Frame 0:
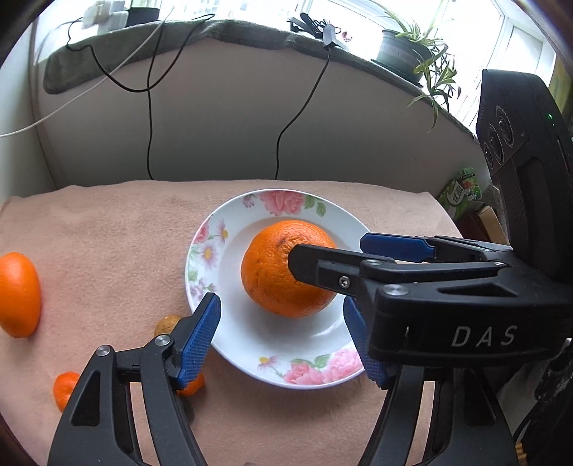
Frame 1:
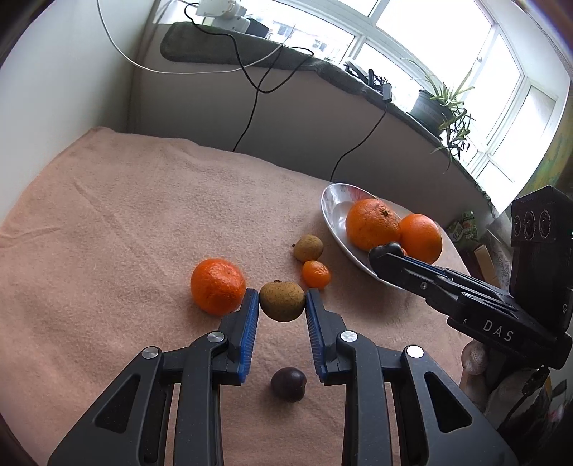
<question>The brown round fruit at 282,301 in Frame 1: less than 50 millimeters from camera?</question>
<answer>nope</answer>
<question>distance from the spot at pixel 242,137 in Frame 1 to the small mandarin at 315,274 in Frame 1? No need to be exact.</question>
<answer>Roughly 353 millimeters in a straight line.</answer>
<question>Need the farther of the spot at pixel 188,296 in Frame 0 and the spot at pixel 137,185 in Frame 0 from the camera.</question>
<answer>The more distant is the spot at pixel 137,185 in Frame 0.</answer>
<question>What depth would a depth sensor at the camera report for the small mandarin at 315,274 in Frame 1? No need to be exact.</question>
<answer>Estimated at 193 millimeters.</answer>
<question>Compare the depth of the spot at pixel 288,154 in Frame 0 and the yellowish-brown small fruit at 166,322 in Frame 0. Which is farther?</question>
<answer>Probably the spot at pixel 288,154 in Frame 0.</answer>
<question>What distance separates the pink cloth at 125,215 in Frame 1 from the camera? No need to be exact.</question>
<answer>The camera is 170 millimeters from the pink cloth at 125,215 in Frame 1.</answer>
